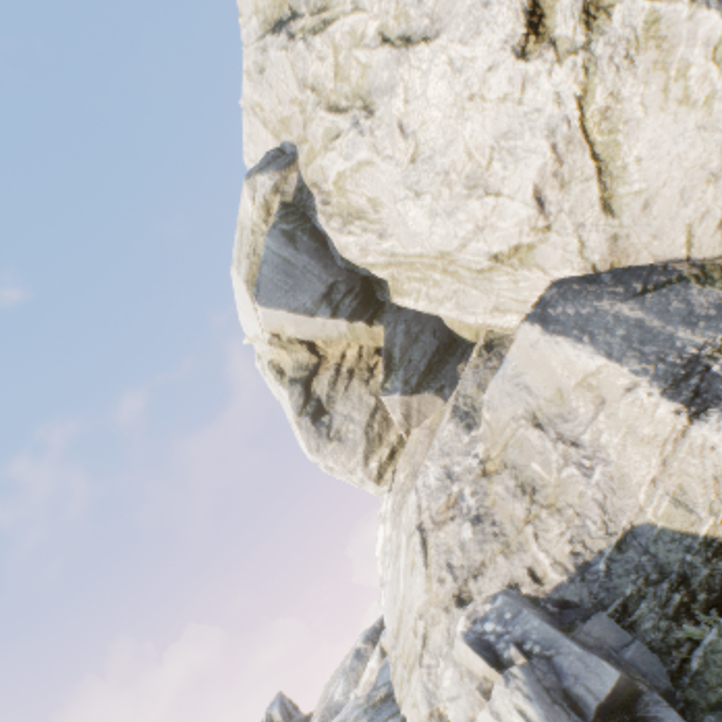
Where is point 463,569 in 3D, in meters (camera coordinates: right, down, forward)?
(1.82, 3.86, 12.18)

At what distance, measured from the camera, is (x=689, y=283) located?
10395mm

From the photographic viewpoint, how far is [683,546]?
853 cm

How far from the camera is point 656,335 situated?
32.9 ft

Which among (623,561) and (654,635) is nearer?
(654,635)

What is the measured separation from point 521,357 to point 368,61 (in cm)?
629

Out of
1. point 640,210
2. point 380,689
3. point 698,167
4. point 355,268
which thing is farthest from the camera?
point 355,268

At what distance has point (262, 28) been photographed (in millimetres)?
17979

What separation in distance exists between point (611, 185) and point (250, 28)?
38.2 feet

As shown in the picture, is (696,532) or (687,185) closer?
(696,532)

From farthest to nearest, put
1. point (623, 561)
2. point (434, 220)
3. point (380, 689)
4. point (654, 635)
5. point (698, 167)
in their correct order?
point (380, 689), point (434, 220), point (698, 167), point (623, 561), point (654, 635)

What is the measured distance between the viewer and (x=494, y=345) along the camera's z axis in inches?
573

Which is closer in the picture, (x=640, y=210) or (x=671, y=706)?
(x=671, y=706)

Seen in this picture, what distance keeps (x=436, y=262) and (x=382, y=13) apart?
4.55 meters

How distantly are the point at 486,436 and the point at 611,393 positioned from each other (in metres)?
3.66

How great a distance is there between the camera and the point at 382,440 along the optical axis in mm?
18956

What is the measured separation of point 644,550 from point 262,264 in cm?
1173

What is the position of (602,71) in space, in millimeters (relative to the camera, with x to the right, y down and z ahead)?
(3057, -3708, 10270)

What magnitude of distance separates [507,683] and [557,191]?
7.51 m

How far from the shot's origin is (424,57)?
12269mm

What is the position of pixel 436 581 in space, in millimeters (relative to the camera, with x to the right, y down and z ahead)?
(1411, 4306, 12730)

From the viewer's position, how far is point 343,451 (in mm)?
19337

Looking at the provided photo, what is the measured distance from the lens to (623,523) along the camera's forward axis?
950 cm
